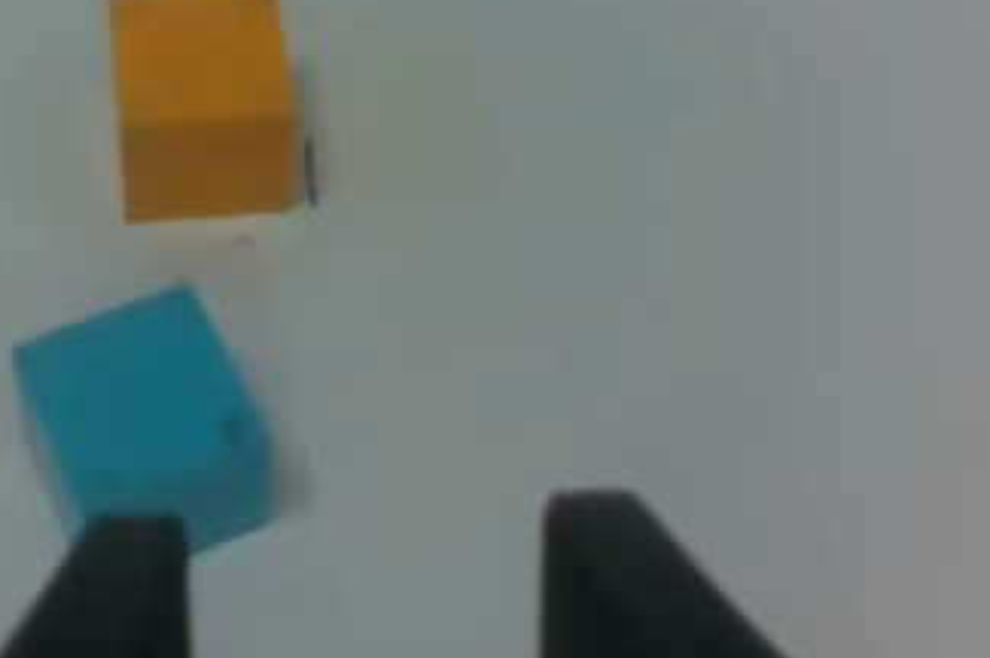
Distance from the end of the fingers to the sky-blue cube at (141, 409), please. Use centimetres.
Around 25.3 centimetres to the sky-blue cube at (141, 409).
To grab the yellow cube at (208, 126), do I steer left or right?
I'd say left.
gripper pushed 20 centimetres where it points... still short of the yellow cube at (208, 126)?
Yes.
